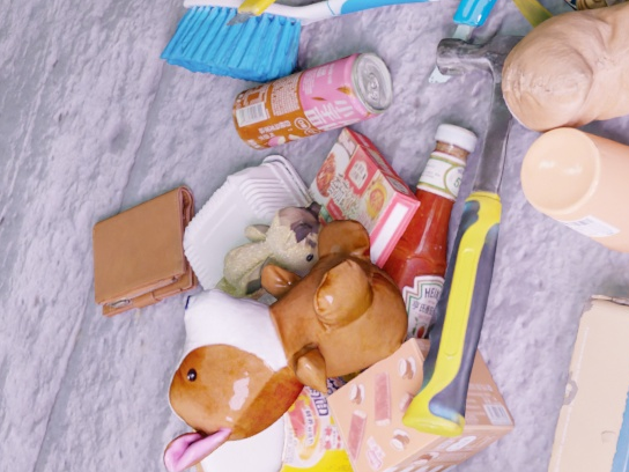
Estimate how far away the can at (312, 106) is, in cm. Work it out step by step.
Endpoints: (235, 128), (391, 77)
Physical size ≈ 14.8 cm
Apparent size = √((391 - 235)² + (128 - 77)²) = 164 px
Focal length ≈ 1060 px
Depth = focal length × physical size / apparent size = 1060 × 14.8 / 164 = 95.7 cm
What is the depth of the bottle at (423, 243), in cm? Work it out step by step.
Endpoints: (457, 125), (408, 336)
Physical size ≈ 17.6 cm
Apparent size = √((457 - 408)² + (336 - 125)²) = 217 px
Depth = focal length × physical size / apparent size = 1060 × 17.6 / 217 = 86.0 cm
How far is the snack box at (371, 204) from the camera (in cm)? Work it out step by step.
Endpoints: (324, 159), (404, 231)
Physical size ≈ 9.0 cm
Apparent size = √((404 - 324)² + (231 - 159)²) = 108 px
Depth = focal length × physical size / apparent size = 1060 × 9.0 / 108 = 88.3 cm
